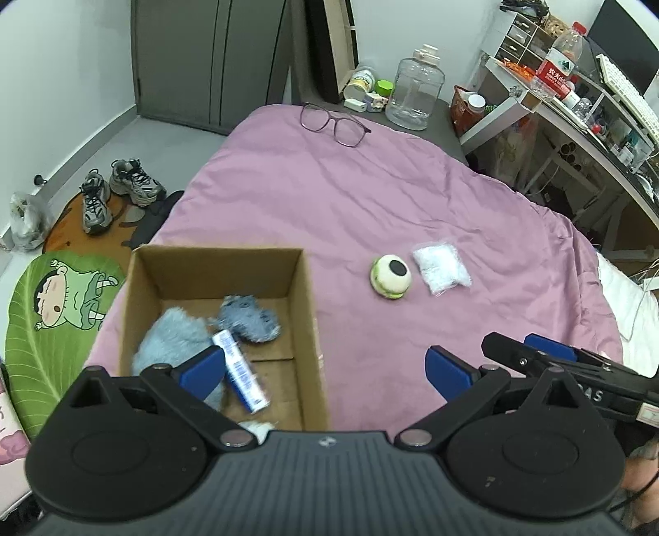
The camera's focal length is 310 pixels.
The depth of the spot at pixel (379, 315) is thirty-six centimetres.
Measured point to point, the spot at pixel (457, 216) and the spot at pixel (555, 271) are twenty-five centimetres apart.
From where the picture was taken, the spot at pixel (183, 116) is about one hundred twenty-one centimetres away.
